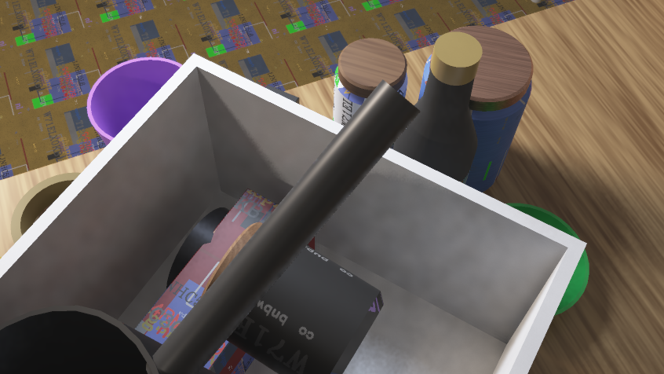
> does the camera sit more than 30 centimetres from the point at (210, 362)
Yes.
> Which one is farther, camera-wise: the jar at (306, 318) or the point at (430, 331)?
The point at (430, 331).
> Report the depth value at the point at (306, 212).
31.9 centimetres.
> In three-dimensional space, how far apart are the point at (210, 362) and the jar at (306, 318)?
11.3 centimetres.
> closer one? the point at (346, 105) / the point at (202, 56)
The point at (346, 105).
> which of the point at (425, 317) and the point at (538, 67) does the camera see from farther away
The point at (538, 67).
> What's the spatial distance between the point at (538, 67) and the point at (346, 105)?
25.0 centimetres.
